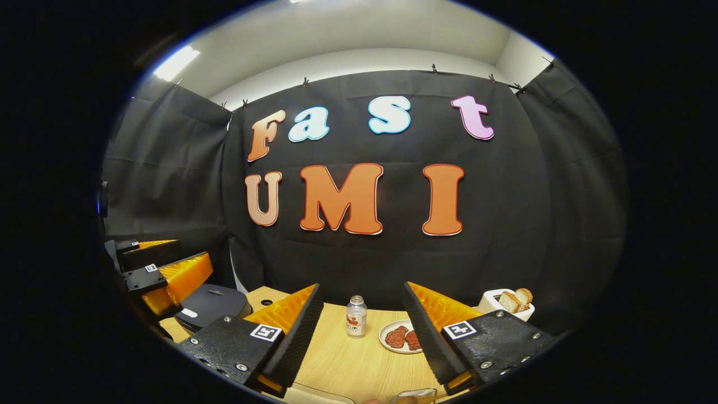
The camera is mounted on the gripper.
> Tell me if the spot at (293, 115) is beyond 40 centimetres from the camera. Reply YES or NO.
YES
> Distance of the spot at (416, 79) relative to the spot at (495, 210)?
approximately 77.7 centimetres
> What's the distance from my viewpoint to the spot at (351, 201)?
approximately 70.6 centimetres
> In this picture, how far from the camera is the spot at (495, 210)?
approximately 57.1 centimetres
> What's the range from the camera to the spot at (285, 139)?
approximately 79.6 centimetres
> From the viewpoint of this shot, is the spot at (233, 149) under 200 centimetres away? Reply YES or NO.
YES
